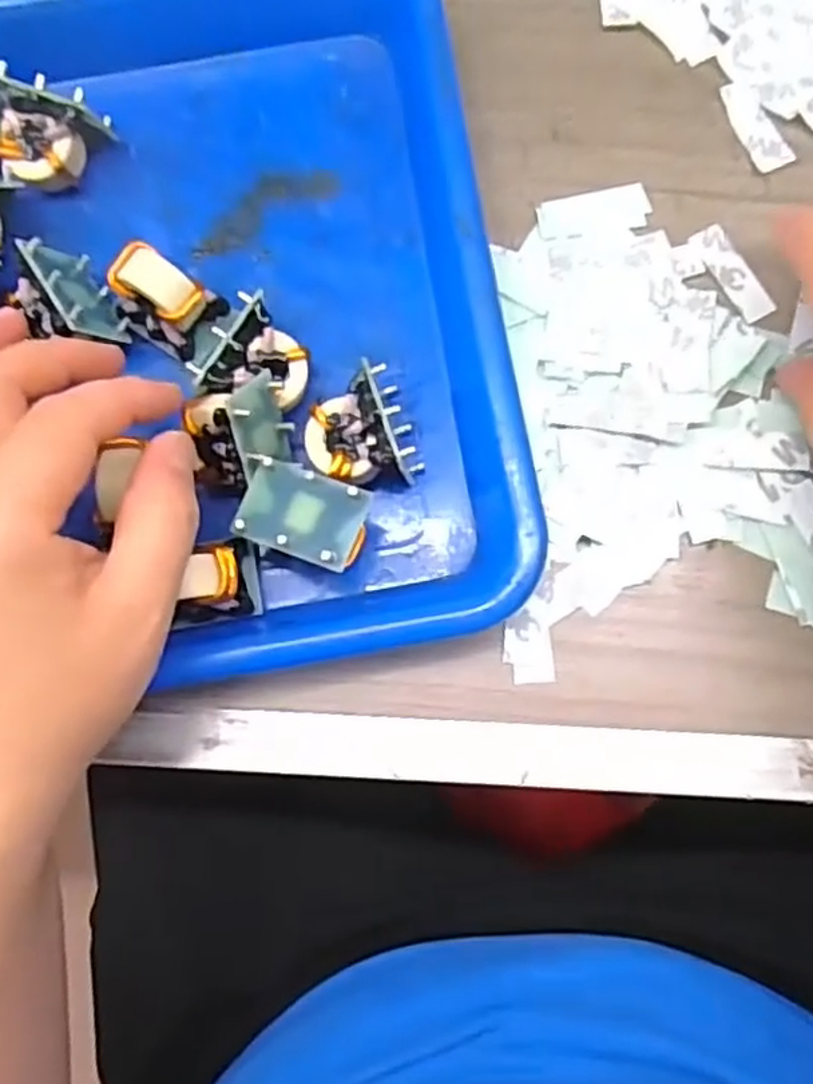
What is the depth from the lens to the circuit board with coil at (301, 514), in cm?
25.7
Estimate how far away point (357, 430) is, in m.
0.253
